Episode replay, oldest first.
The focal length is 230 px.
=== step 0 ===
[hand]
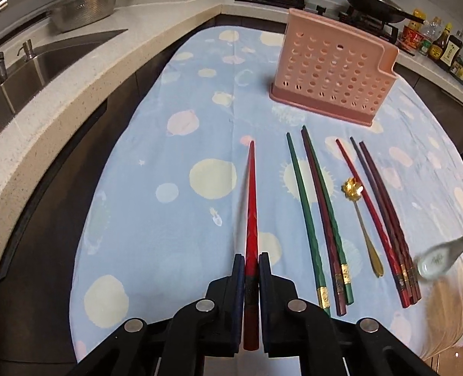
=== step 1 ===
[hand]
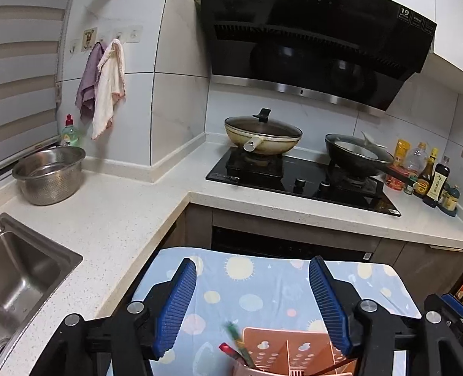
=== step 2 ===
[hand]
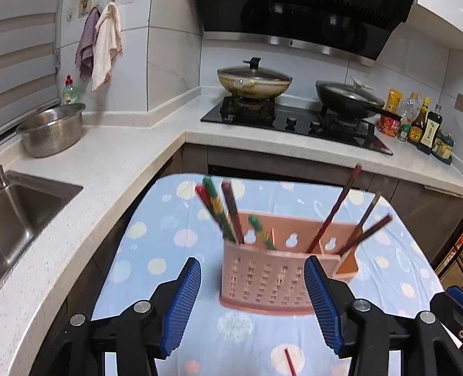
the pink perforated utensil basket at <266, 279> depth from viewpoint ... 27.4 centimeters.
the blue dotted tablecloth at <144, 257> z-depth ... 38.7 centimeters.
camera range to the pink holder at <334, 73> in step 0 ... 28.5 centimeters.
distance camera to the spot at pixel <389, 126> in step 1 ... 102.7 centimeters.
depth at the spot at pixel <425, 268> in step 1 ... 68.6 centimeters.
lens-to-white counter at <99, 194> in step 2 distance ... 43.8 centimeters.
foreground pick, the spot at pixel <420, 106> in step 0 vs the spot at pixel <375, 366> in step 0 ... The spot at pixel <375, 366> in step 0.
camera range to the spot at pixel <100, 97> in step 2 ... 73.9 centimeters.
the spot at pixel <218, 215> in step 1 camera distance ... 75.7 centimeters.
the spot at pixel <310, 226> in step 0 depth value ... 21.8 centimeters.
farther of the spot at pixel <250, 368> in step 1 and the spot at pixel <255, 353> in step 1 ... The spot at pixel <255, 353> in step 1.
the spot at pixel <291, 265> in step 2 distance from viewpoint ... 24.8 centimeters.
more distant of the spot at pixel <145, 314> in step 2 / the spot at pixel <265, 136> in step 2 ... The spot at pixel <265, 136> in step 2.
